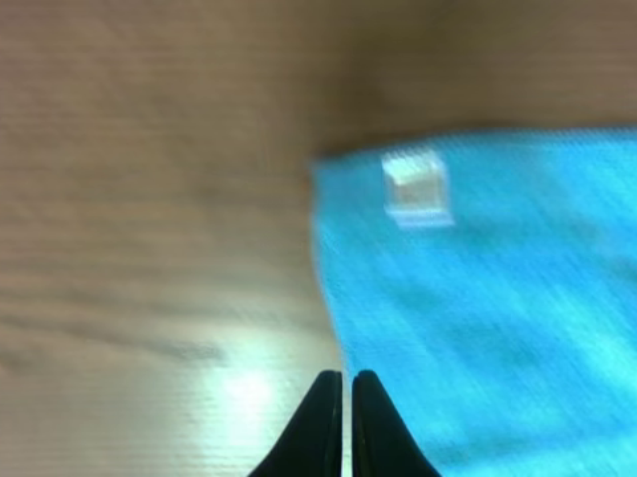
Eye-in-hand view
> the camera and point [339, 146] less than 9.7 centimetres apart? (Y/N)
N
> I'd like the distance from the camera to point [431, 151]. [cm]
17.1 centimetres
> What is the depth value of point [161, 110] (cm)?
17.3 centimetres
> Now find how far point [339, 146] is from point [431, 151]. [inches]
1.5 inches
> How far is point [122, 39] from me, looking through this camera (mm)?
170 millimetres
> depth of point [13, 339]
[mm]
189 millimetres
